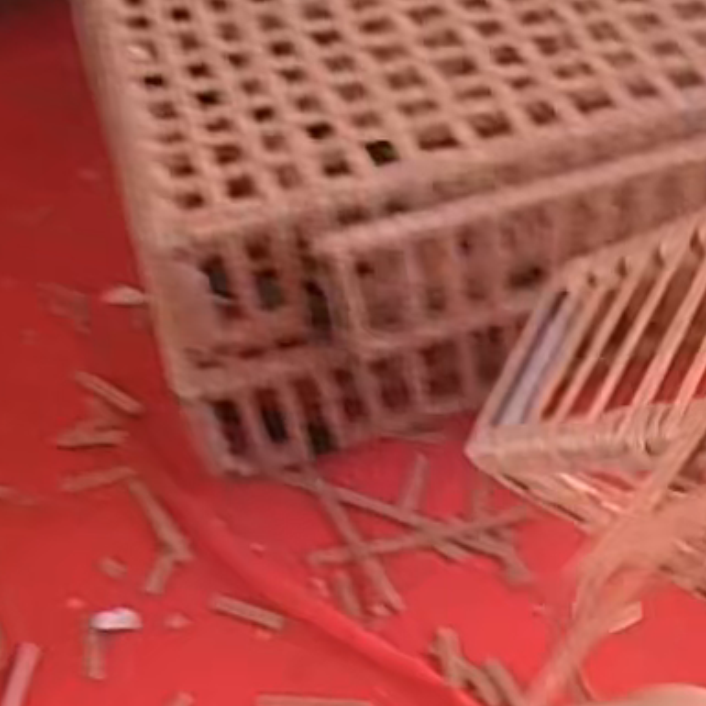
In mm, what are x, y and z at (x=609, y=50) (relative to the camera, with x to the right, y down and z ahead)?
(204, -239, 991)

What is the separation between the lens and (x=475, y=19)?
1.03 meters

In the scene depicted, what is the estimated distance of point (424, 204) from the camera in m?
0.95

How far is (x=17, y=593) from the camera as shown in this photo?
112.3 centimetres

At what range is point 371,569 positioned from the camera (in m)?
1.10

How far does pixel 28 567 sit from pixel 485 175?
0.53m

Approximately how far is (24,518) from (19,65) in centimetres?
66.9

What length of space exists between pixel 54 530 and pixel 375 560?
0.952 feet

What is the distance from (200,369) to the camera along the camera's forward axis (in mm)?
1043

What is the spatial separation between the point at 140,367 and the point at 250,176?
0.36 m

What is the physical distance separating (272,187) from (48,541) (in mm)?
414

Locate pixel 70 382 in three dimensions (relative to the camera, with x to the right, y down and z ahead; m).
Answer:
(-0.267, 0.032, 1.266)

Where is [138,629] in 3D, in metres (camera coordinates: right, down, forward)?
(-0.181, 0.239, 1.096)

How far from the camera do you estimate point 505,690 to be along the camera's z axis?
3.290 ft

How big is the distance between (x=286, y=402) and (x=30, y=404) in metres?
0.30

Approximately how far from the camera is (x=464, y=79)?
986mm

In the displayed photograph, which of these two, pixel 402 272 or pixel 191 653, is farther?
pixel 191 653

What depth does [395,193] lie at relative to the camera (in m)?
0.94

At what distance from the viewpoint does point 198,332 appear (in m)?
1.02

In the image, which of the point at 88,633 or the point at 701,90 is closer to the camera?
the point at 701,90

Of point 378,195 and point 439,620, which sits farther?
point 439,620
